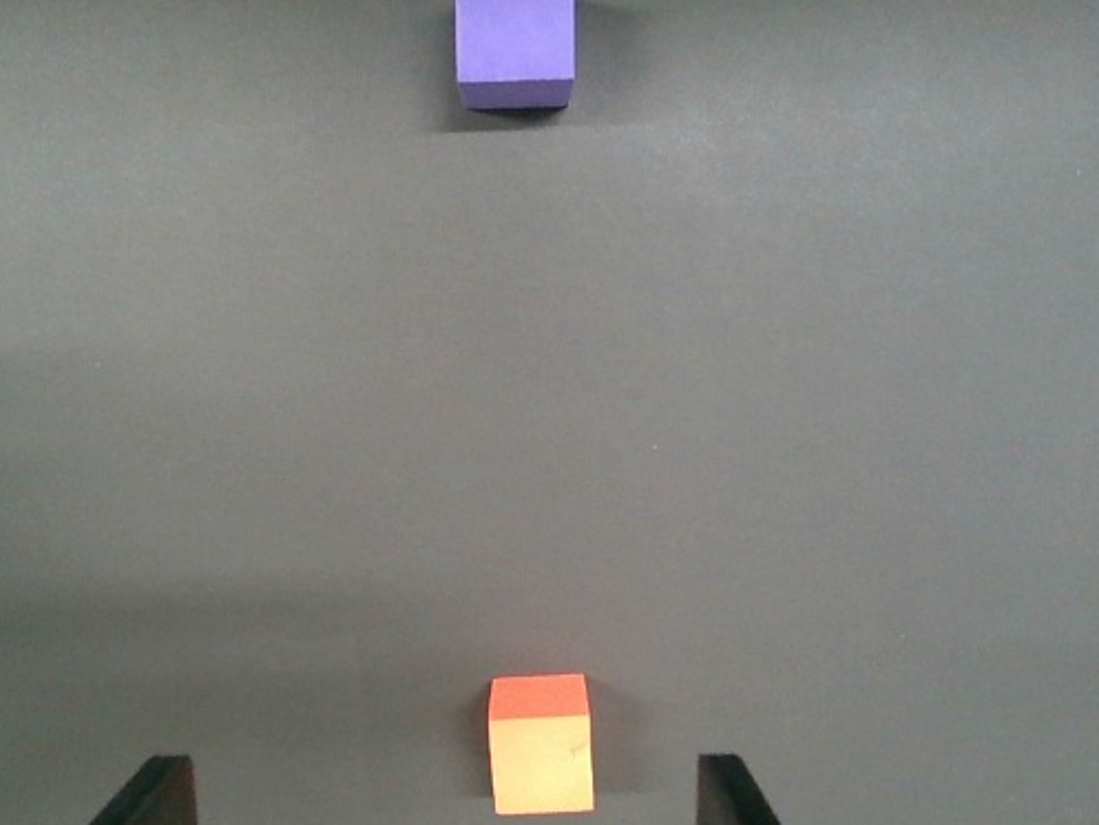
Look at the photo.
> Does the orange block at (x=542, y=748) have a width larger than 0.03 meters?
Yes
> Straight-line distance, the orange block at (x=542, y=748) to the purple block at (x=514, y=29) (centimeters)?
Approximately 40 centimeters.
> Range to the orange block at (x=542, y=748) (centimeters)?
About 51 centimeters from the camera.
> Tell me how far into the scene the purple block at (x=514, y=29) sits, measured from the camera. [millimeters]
Roughly 443 millimeters from the viewpoint.
